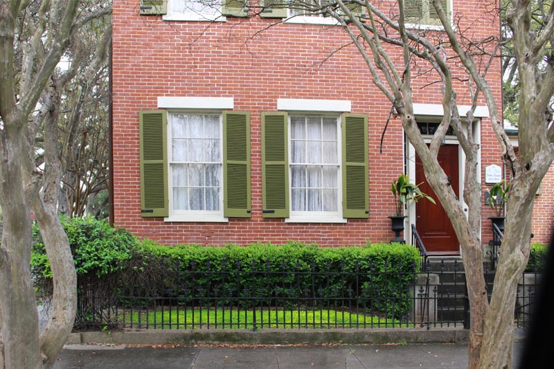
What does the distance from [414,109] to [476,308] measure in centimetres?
595

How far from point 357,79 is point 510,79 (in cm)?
991

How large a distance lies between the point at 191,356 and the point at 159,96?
499 centimetres

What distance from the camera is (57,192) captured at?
620 centimetres

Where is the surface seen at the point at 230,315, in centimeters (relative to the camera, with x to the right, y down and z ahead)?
(-64, 182, 735)

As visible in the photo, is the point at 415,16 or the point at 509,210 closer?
the point at 509,210

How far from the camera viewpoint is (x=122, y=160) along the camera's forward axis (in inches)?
383

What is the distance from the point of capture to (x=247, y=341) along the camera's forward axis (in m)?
7.40

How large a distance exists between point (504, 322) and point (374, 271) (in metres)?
4.08

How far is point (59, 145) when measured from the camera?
50.4ft

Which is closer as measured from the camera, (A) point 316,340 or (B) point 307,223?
(A) point 316,340

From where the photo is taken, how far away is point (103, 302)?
749 centimetres

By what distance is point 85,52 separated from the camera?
411 inches

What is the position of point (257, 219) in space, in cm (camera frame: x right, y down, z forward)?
(-36, 66, 991)

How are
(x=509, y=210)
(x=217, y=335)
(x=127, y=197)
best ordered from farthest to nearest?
(x=127, y=197) → (x=217, y=335) → (x=509, y=210)

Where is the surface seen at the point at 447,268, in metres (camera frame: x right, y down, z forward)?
(3.16, 1.56, 9.76)

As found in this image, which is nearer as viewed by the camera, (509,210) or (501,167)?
(509,210)

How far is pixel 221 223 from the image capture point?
9.84m

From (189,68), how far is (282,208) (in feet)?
10.4

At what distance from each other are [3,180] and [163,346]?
3960 mm

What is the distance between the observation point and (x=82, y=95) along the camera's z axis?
888 centimetres

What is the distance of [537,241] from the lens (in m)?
11.2

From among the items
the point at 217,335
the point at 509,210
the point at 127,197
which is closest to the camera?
the point at 509,210
